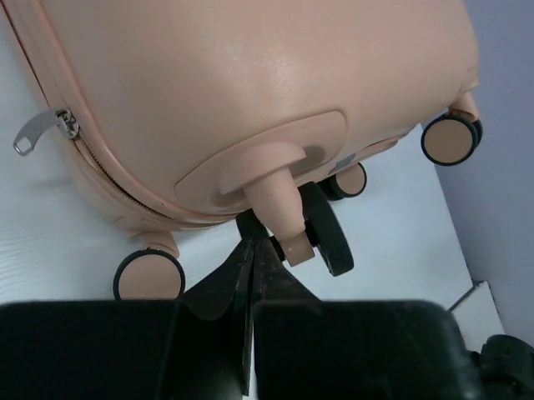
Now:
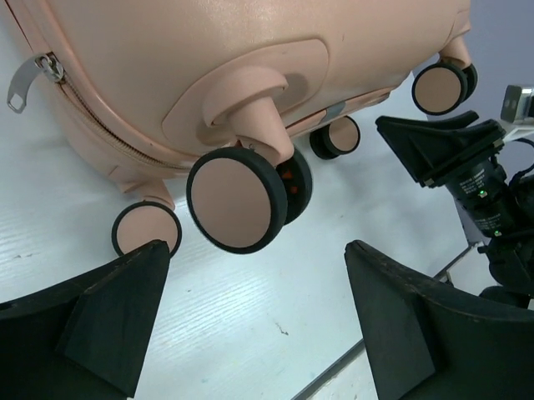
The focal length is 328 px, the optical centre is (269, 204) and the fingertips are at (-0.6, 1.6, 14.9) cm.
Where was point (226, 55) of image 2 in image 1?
[246, 132]
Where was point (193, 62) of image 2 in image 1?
[212, 137]
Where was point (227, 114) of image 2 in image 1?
[243, 186]
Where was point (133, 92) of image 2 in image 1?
[149, 157]
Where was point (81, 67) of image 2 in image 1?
[98, 129]
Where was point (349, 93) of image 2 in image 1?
[361, 146]
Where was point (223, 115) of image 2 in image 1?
[239, 187]
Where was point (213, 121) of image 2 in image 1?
[229, 192]
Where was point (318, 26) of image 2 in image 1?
[337, 98]
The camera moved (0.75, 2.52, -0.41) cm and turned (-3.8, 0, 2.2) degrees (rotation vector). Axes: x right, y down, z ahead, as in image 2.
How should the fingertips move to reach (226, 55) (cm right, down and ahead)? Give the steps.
Match in image 1: (246, 132)
Lens distortion: small
Without the rotation = (246, 132) rotated by (3.8, 0, -2.2) degrees = (242, 110)
Shift in y = 110 − 55 = 55 px
Pixels from centre = 110 − 204 = -94 px
Depth = (focal length × move down − pixels from centre × move ahead) ÷ shift = (328 × 2.52 − (-94) × (-0.41)) ÷ 55 = (826.56 − 38.54) ÷ 55 = 788.02 ÷ 55 = 14.3 cm
Right of the camera = (x − centre x) × depth ÷ focal length = (226 − 269) × 14.3 ÷ 328 = -1.9 cm
Down from the camera = (y − centre y) × depth ÷ focal length = (55 − 204) × 14.3 ÷ 328 = -6.5 cm
From the fingertips = (right, down, depth) − fingertips = (-1.9, -6.5, 14.3) − (-0.6, 1.6, 14.9) = (-1.3, -8.1, -0.6) cm
Is that point where the fingertips would close? no
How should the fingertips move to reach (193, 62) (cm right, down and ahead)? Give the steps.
Match in image 1: (212, 137)
Lens distortion: small
Without the rotation = (212, 137) rotated by (3.8, 0, -2.2) degrees = (208, 116)
Shift in y = 116 − 62 = 54 px
Pixels from centre = 116 − 204 = -88 px
Depth = (focal length × move down − pixels from centre × move ahead) ÷ shift = (328 × 2.52 − (-88) × (-0.41)) ÷ 54 = (826.56 − 36.08) ÷ 54 = 790.48 ÷ 54 = 14.6 cm
Right of the camera = (x − centre x) × depth ÷ focal length = (193 − 269) × 14.6 ÷ 328 = -3.4 cm
Down from the camera = (y − centre y) × depth ÷ focal length = (62 − 204) × 14.6 ÷ 328 = -6.3 cm
From the fingertips = (right, down, depth) − fingertips = (-3.4, -6.3, 14.6) − (-0.6, 1.6, 14.9) = (-2.8, -7.9, -0.3) cm
Is that point where the fingertips would close? no
